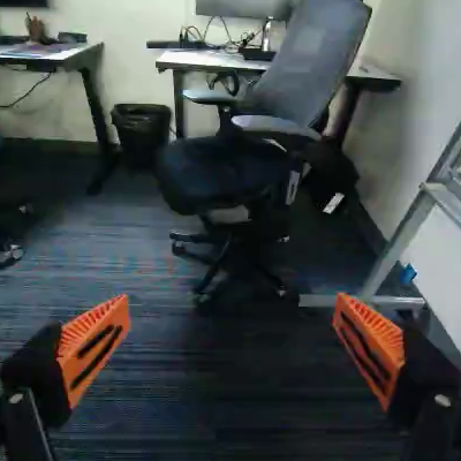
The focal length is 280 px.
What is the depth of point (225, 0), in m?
1.452
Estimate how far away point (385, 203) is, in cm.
149.2
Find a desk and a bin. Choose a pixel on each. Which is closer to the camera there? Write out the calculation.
Desk: at (182, 60), depth ≈ 136.4 cm
Bin: at (143, 125), depth ≈ 179.6 cm
Compare the depths: 136.4 < 179.6
Closer: desk
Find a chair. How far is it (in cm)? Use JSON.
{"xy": [233, 171], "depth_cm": 99.1}
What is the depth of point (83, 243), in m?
1.428
